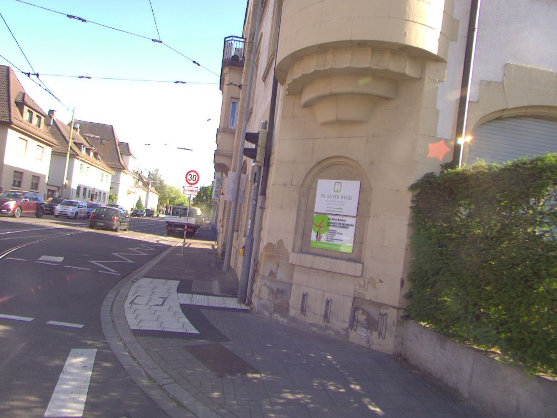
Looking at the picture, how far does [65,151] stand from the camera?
4631 centimetres

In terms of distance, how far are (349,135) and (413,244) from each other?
177cm

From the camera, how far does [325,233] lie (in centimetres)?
605

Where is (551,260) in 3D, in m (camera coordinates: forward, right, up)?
(3.41, 2.26, -0.41)

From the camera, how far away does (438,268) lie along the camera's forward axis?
14.8 ft

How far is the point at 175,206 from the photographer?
3029 cm

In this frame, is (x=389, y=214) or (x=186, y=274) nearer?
(x=389, y=214)

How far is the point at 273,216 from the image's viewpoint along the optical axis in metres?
6.45

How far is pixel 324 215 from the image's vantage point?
6.07 metres

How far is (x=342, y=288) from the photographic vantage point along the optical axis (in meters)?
5.65

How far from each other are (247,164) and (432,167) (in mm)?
7451

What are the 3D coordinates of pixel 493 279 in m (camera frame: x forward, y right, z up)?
(3.80, 2.01, -0.64)

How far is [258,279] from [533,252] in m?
4.09

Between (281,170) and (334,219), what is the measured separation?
1.20 m

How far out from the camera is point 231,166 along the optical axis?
15992 mm

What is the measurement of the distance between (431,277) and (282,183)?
2718 millimetres

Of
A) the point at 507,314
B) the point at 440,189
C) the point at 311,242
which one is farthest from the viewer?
the point at 311,242

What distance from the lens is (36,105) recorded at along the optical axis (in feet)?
118

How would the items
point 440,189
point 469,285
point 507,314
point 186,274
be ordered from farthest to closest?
point 186,274 > point 440,189 > point 469,285 > point 507,314

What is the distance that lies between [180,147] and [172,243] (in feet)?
72.6

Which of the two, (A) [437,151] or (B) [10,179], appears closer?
(A) [437,151]

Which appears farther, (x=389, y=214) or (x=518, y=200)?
(x=389, y=214)

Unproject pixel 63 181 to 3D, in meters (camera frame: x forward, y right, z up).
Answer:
(43.39, -25.13, 3.10)
